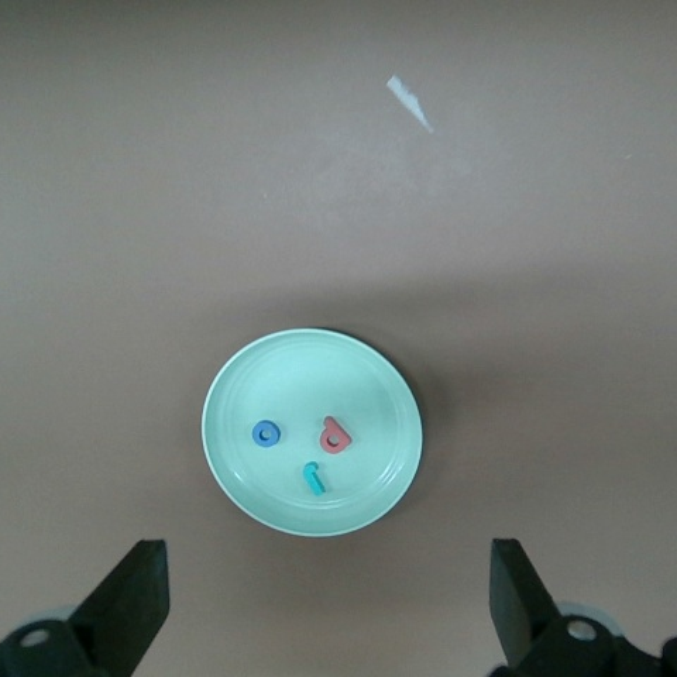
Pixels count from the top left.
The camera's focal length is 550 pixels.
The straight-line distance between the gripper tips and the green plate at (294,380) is 34 cm.
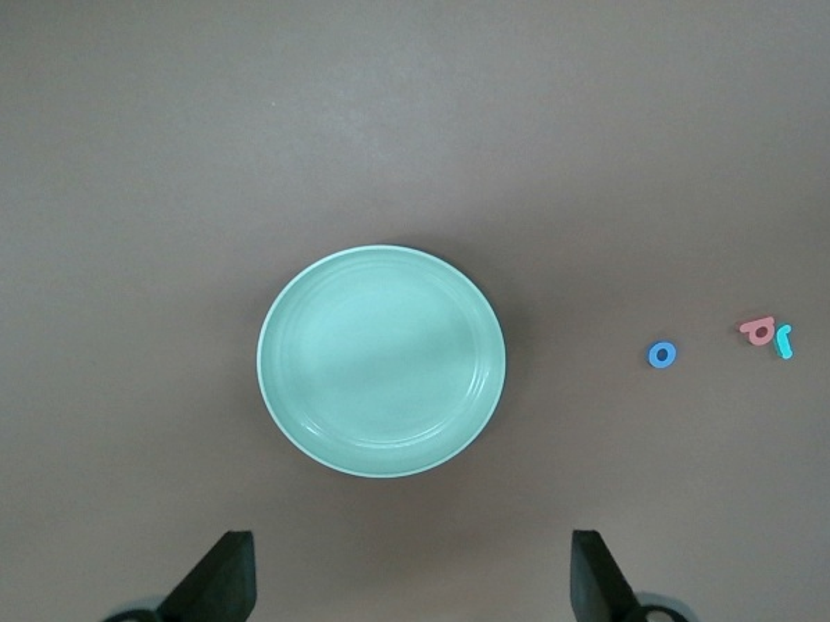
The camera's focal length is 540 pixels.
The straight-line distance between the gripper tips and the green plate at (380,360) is 29 cm.
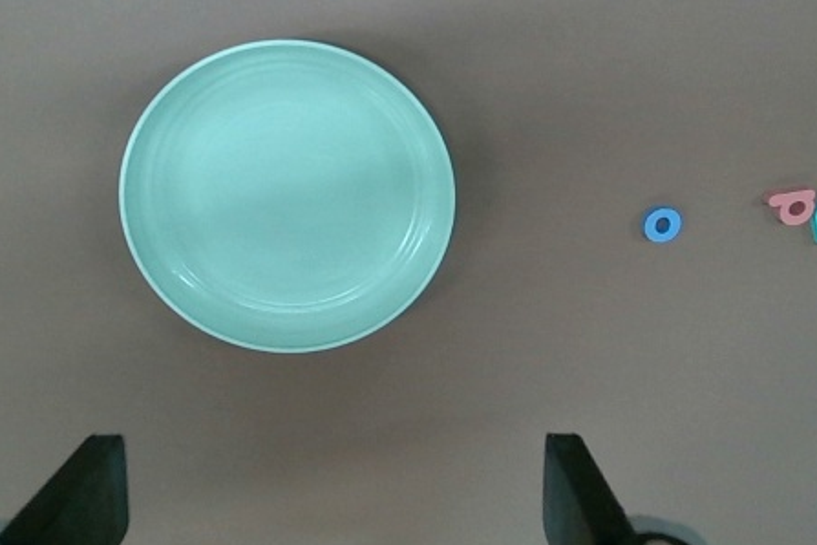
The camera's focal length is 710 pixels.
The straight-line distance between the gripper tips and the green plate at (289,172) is 28 cm.
